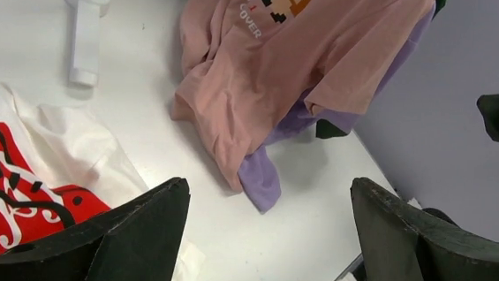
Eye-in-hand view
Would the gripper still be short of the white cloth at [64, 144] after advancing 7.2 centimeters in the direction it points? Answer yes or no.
yes
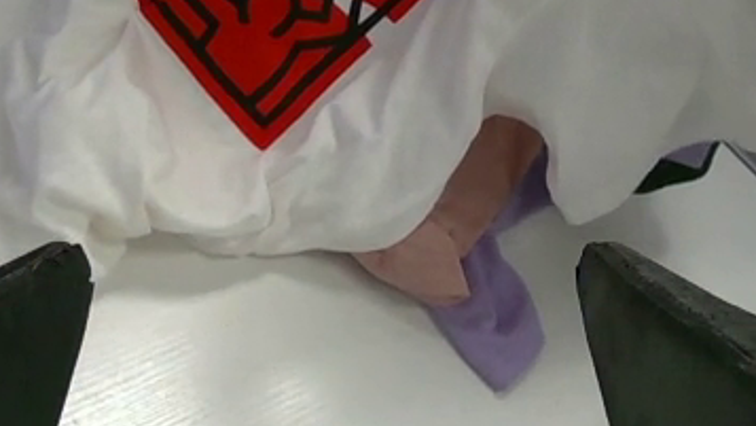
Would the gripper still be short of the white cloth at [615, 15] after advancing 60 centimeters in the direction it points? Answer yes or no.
no
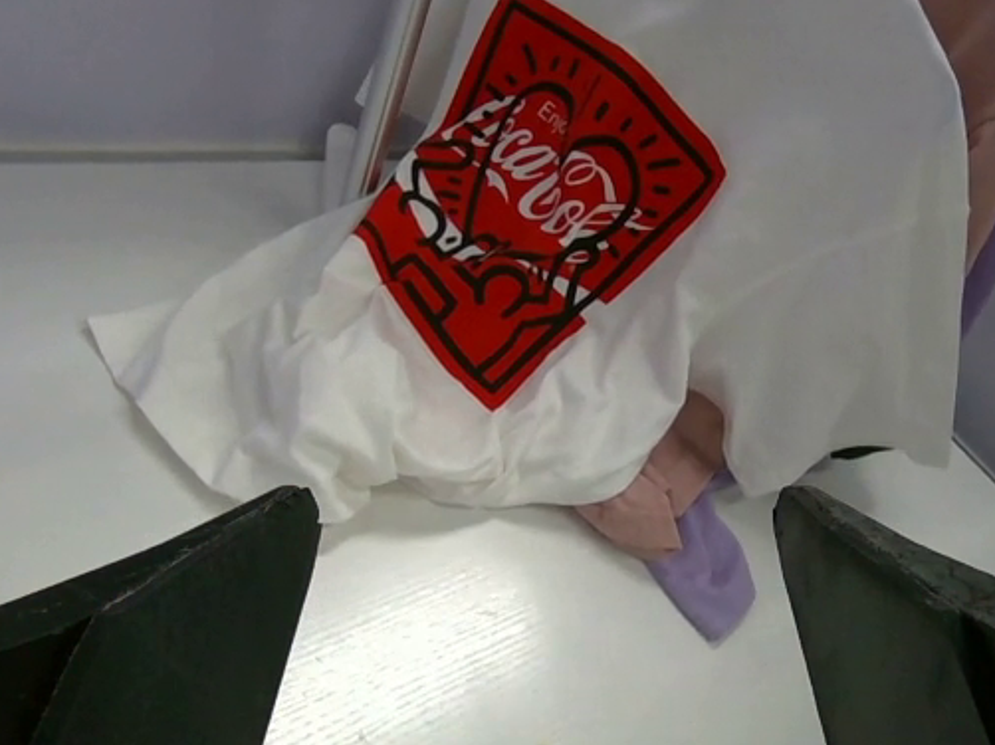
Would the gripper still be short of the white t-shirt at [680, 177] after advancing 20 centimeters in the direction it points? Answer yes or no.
yes
